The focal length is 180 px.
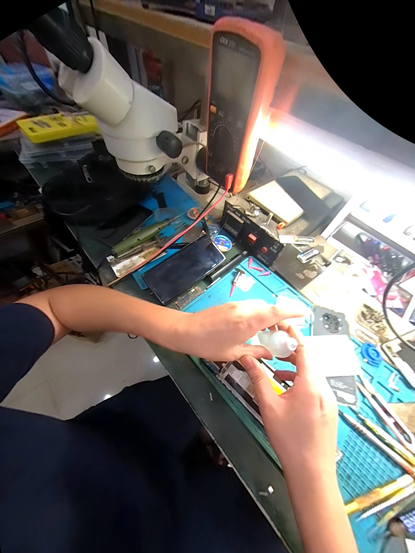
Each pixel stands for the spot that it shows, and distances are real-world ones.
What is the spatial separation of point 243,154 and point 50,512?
48.8cm

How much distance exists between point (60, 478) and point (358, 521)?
0.359 meters

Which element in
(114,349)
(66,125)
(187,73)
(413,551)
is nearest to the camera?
(413,551)

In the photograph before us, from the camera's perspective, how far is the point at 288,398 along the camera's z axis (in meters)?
0.196

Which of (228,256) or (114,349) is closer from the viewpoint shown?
(228,256)

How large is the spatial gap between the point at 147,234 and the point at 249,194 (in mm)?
235

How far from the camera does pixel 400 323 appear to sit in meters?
0.355

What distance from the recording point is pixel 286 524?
0.216 metres

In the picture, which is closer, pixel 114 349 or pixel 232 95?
pixel 232 95

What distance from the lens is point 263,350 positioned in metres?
0.242

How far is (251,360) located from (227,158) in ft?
1.007

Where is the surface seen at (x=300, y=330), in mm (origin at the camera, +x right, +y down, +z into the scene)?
(171, 99, 331)

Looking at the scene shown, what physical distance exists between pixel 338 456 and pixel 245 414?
0.440ft

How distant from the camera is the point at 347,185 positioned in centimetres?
50.0

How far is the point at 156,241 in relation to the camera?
40.4 cm

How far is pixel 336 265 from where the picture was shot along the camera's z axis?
428 mm

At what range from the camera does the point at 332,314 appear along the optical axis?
355 millimetres

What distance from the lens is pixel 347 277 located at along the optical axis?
0.412 m

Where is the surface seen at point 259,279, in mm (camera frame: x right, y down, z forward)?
(114, 7, 396)

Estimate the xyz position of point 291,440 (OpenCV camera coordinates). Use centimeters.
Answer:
(8.2, 15.9, 17.4)

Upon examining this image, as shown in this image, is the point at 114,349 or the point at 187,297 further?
the point at 114,349

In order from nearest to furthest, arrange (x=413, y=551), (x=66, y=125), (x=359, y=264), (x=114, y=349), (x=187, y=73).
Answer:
1. (x=413, y=551)
2. (x=359, y=264)
3. (x=66, y=125)
4. (x=187, y=73)
5. (x=114, y=349)

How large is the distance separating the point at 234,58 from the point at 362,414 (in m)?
0.512
